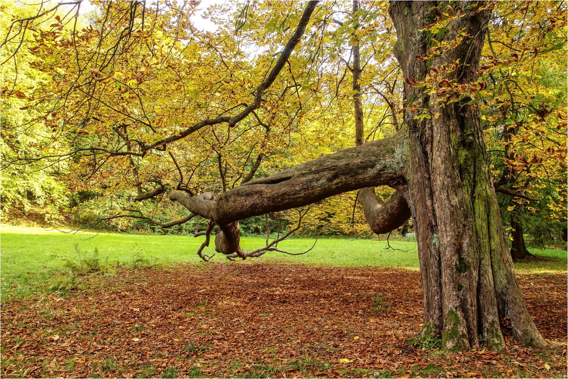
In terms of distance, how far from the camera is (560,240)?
19078 millimetres

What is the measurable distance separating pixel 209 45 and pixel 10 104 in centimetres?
1569

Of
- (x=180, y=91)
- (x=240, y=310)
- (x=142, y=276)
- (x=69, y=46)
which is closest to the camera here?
(x=69, y=46)

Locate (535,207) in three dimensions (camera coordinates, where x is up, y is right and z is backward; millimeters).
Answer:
(-630, 8882, -11492)

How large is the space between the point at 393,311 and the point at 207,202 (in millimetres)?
3923

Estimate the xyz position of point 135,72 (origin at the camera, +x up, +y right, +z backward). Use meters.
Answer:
(1.79, -2.27, -4.96)

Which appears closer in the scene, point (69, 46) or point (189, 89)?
point (69, 46)

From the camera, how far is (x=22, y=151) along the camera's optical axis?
16.1m

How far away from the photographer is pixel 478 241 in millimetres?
3469

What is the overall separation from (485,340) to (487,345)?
6 centimetres

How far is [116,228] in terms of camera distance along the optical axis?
24734 mm

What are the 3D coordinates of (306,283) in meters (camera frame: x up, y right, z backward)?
(-2.47, 0.59, -8.51)

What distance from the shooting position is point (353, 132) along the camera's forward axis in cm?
1273

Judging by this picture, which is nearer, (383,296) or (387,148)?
(387,148)

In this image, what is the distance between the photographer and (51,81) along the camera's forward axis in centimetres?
801

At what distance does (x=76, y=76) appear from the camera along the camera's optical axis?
575cm

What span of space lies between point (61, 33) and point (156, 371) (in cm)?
367

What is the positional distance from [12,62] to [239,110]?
13.9m

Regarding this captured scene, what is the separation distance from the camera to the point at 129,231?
25.6 m

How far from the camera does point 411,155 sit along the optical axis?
4.04 meters

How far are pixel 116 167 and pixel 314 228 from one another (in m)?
18.2

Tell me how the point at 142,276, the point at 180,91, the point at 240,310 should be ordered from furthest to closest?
the point at 142,276 > the point at 180,91 > the point at 240,310

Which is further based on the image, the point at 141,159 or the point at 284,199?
the point at 141,159
